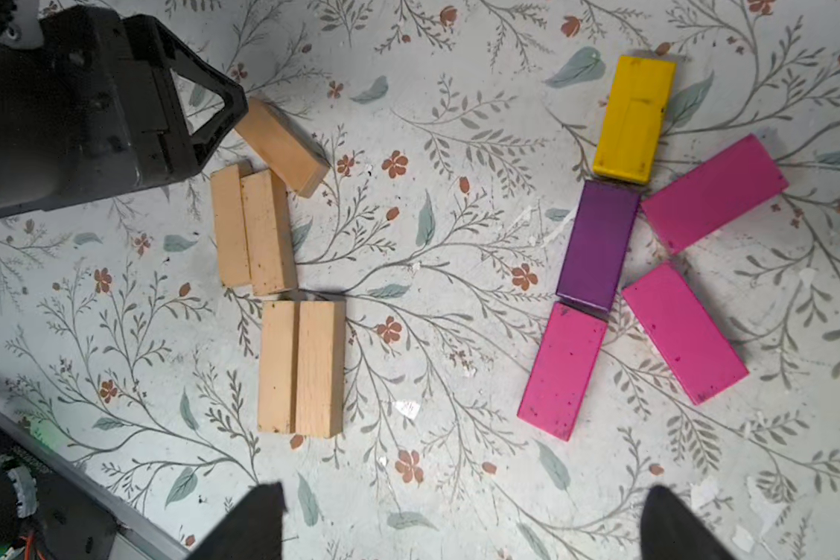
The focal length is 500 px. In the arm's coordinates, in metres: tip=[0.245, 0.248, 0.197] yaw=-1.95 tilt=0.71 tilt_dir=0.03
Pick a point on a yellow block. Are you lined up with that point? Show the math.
Yellow block: at (632, 118)
Spot straight below the gripper: (574, 397)
Gap right in the image ≈ 0.034 m
Gap up in the image ≈ 0.133 m
Image right, in the arm's axes = (cos(yaw), sin(yaw)) = (cos(-1.95), sin(-1.95)) = (-0.370, -0.929)
Image up, in the arm's axes = (-sin(yaw), cos(yaw)) = (0.929, -0.370)
Move = gap right × image right + gap up × image up = 0.034 × (-0.370, -0.929) + 0.133 × (0.929, -0.370) = (0.111, -0.081) m
Target = tip + move = (0.245, 0.248) + (0.111, -0.081) = (0.356, 0.167) m
Distance to move = √(0.111² + (-0.081)²) = 0.137 m
Lined up (within 0.02 m)? 0.137 ≥ 0.02, so no
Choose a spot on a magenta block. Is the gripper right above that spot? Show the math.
Magenta block: at (563, 371)
Spot straight below the gripper: (574, 397)
Gap right in the image ≈ -0.006 m
Gap up in the image ≈ 0.012 m
Image right, in the arm's axes = (cos(yaw), sin(yaw)) = (cos(-1.95), sin(-1.95)) = (-0.370, -0.929)
Image up, in the arm's axes = (-sin(yaw), cos(yaw)) = (0.929, -0.370)
Move = gap right × image right + gap up × image up = -0.006 × (-0.370, -0.929) + 0.012 × (0.929, -0.370) = (0.013, 0.001) m
Target = tip + move = (0.245, 0.248) + (0.013, 0.001) = (0.258, 0.249) m
Distance to move = √(0.013² + 0.001²) = 0.013 m
Lined up (within 0.02 m)? 0.013 < 0.02, so yes
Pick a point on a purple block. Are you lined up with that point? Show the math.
Purple block: at (597, 243)
Spot straight below the gripper: (574, 397)
Gap right in the image ≈ 0.014 m
Gap up in the image ≈ 0.073 m
Image right, in the arm's axes = (cos(yaw), sin(yaw)) = (cos(-1.95), sin(-1.95)) = (-0.370, -0.929)
Image up, in the arm's axes = (-sin(yaw), cos(yaw)) = (0.929, -0.370)
Move = gap right × image right + gap up × image up = 0.014 × (-0.370, -0.929) + 0.073 × (0.929, -0.370) = (0.063, -0.040) m
Target = tip + move = (0.245, 0.248) + (0.063, -0.040) = (0.308, 0.208) m
Distance to move = √(0.063² + (-0.040)²) = 0.075 m
Lined up (within 0.02 m)? 0.075 ≥ 0.02, so no
